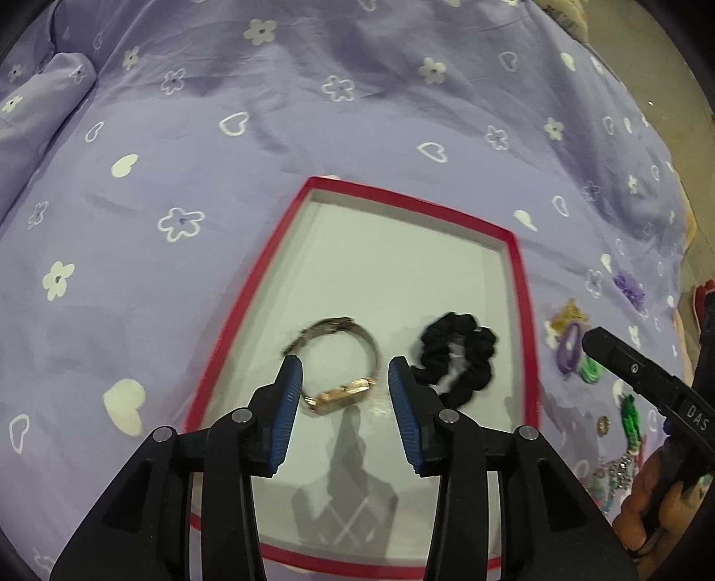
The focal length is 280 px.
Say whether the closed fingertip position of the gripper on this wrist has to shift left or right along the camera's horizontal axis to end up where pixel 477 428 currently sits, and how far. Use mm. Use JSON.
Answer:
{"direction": "right", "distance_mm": 39}

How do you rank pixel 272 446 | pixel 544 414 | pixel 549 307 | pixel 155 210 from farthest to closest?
pixel 549 307, pixel 155 210, pixel 544 414, pixel 272 446

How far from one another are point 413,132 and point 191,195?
26.8 centimetres

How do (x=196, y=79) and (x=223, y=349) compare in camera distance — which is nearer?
(x=223, y=349)

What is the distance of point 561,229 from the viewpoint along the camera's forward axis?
30.0 cm

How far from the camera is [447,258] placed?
0.24 meters

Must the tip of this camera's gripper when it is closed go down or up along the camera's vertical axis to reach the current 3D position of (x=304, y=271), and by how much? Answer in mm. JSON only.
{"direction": "up", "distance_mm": 53}

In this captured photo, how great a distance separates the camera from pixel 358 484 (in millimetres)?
138

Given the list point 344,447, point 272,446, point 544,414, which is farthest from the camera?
point 544,414

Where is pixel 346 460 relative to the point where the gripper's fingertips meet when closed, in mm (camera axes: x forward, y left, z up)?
(15, -1, -65)

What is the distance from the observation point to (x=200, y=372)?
0.514 ft

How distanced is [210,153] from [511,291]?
33.6 cm

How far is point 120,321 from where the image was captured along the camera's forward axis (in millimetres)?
155

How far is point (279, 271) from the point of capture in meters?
0.21

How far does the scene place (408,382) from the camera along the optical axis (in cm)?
9.7

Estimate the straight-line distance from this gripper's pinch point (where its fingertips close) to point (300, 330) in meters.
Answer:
0.07

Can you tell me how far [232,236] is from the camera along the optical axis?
0.21 metres

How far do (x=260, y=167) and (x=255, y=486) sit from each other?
0.27m

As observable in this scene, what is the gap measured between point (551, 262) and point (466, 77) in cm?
29.3

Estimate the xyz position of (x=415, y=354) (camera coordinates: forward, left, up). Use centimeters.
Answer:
(18.8, -5.0, -4.3)

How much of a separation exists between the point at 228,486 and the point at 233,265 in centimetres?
17.4

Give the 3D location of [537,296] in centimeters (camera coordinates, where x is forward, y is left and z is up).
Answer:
(23.7, -20.1, -0.2)

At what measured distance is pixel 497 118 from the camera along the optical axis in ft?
1.04

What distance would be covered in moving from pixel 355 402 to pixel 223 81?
1.291 ft

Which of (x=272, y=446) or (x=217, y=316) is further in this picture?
(x=217, y=316)

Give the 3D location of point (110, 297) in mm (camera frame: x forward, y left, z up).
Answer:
(160, 185, -2)

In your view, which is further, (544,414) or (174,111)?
(174,111)
